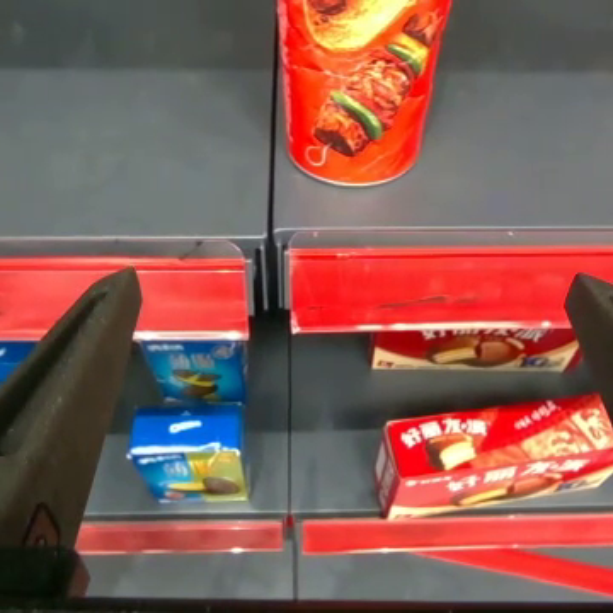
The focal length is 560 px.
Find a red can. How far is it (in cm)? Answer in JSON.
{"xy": [360, 43], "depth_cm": 21.1}
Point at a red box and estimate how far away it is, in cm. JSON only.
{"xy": [474, 458], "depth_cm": 49.7}
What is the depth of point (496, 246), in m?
0.251
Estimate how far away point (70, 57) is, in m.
0.334
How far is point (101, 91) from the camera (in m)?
0.315
